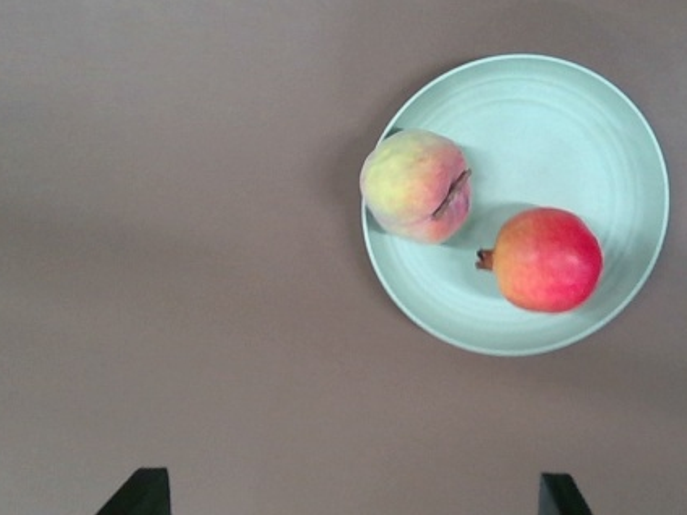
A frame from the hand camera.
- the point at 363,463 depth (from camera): 544 millimetres
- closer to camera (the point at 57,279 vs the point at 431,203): the point at 431,203
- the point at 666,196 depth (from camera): 437 millimetres
